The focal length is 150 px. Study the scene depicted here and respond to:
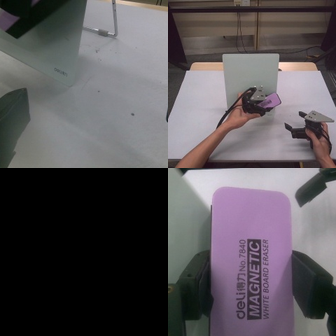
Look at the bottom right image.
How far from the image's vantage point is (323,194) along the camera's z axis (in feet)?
0.979

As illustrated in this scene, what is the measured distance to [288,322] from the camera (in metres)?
0.084

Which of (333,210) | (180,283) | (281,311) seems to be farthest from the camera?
(333,210)

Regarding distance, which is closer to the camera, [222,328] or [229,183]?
[222,328]

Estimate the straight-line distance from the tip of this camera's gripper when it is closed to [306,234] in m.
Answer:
0.163

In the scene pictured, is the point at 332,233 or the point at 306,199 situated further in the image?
the point at 332,233

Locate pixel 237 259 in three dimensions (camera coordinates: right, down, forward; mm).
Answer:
(-8, 4, 80)

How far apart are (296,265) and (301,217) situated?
8.11 inches

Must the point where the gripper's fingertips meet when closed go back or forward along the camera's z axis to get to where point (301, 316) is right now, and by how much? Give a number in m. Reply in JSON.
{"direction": "forward", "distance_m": 0.063}

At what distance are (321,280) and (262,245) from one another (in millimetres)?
33

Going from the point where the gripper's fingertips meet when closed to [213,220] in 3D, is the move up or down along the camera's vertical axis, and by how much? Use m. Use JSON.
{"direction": "up", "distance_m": 0.024}

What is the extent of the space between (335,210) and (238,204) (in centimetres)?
24.2

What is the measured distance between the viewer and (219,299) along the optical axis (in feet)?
0.247

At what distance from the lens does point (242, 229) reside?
8.2 cm

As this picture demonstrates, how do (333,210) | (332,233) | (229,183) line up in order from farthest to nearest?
(229,183) → (333,210) → (332,233)

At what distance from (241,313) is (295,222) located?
0.218m

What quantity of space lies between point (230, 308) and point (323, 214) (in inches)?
9.81

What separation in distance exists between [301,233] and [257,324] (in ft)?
0.648

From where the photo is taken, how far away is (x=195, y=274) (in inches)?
2.53

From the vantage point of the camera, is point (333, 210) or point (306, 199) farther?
point (333, 210)

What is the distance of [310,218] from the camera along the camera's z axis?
26.6cm

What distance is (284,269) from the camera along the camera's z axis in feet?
0.284

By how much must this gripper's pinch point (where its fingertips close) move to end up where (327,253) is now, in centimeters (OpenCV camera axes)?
(10.7, -0.6, 10.9)

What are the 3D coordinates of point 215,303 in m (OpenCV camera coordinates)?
(-0.018, 0.026, 0.075)

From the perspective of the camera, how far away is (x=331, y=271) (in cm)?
20.6

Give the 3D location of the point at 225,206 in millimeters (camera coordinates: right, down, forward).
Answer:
(-15, -25, 82)

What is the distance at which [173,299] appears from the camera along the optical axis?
53mm
